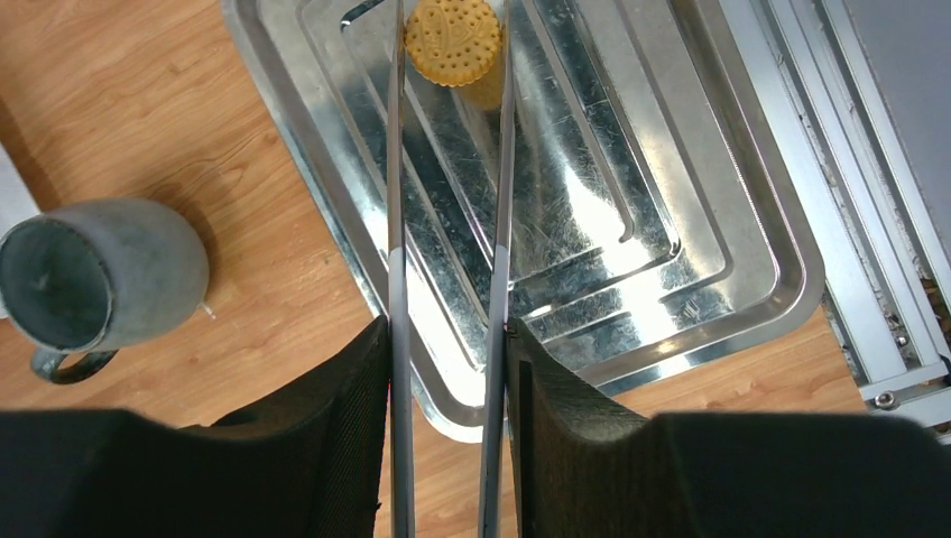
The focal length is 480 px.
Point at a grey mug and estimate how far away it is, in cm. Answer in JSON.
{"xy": [103, 260], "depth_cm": 26.3}
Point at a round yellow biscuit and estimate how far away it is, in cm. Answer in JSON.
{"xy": [453, 36], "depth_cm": 19.1}
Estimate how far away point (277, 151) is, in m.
0.324
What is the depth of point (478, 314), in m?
0.319
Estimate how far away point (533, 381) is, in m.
0.093
